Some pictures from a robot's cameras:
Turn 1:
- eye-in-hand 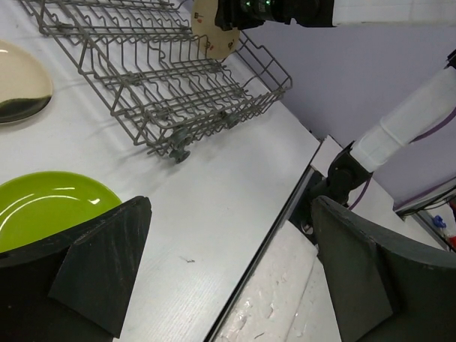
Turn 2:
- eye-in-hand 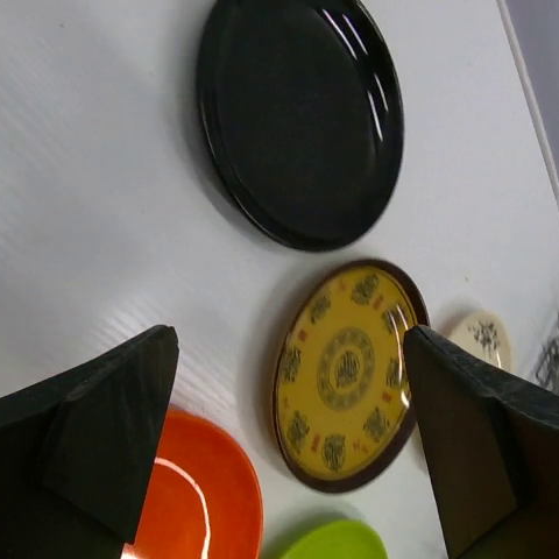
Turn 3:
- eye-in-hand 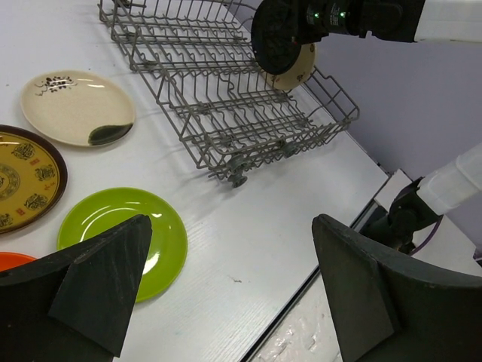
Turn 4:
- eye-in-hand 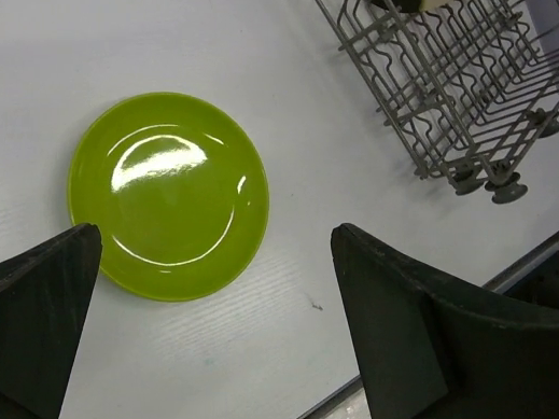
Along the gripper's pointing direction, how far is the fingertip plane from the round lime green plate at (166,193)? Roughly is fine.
Approximately 11 cm.
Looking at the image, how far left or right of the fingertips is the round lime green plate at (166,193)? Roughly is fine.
Left 4 cm.
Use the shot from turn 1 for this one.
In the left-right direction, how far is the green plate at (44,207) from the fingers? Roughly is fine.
Left 21 cm.
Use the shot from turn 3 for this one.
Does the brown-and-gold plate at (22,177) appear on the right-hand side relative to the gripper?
No.
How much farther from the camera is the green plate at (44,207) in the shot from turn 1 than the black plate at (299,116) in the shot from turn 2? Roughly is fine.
7 cm.
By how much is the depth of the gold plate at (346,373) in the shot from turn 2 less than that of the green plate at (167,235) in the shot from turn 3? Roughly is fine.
10 cm.
